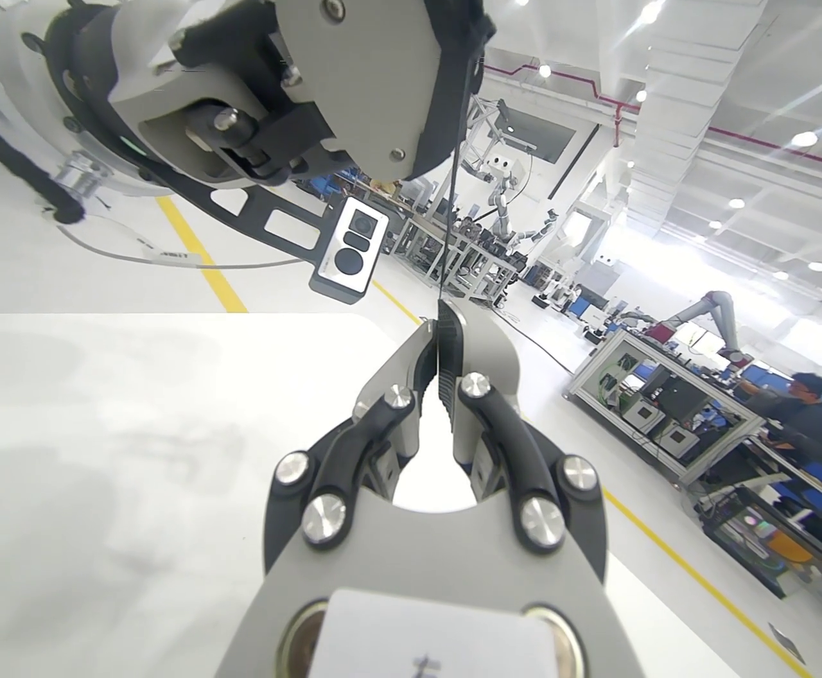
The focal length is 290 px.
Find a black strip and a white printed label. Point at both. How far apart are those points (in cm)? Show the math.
Black strip: at (594, 130), depth: about 580.3 cm
White printed label: at (372, 634), depth: about 4.2 cm
Gap across the image: about 501.6 cm
Depth gap = 580.3 - 4.2 = 576.1 cm
Straight-line distance = sqrt(gap across the image^2 + depth gap^2) = sqrt(501.6^2 + 576.1^2) = 763.9 cm
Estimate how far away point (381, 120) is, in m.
0.09
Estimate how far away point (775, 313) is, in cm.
481.8
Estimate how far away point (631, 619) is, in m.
0.37
